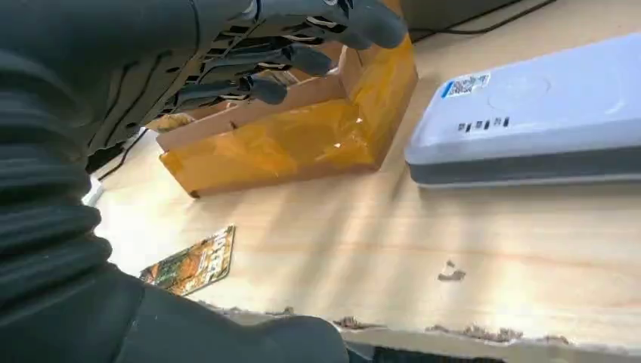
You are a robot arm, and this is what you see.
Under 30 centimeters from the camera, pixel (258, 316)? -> Yep.
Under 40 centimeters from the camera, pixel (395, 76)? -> Yep.
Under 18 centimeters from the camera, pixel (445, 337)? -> Yep.
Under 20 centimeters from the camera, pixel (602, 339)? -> Yep.
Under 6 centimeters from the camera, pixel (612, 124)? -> Nope.
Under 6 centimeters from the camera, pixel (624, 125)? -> Nope.
